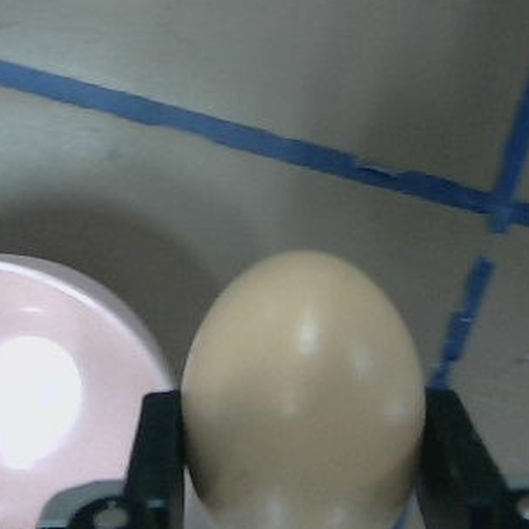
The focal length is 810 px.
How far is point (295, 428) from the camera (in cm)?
13.5
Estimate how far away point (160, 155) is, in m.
0.329
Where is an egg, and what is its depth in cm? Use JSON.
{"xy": [302, 375], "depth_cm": 13.7}
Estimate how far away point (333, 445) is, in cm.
13.5
